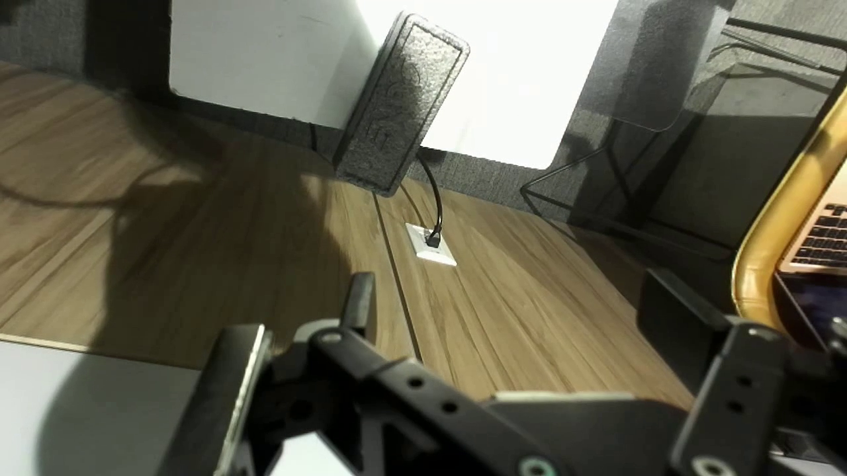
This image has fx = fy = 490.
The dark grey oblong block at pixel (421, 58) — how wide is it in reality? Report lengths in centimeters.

5.5 cm

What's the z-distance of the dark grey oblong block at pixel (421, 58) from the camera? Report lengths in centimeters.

34.8 cm

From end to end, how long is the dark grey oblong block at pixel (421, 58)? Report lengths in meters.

0.128 m

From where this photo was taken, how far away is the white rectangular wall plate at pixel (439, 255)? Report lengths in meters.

0.929 m

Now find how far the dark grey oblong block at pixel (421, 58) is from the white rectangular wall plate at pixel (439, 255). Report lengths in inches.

23.8 in

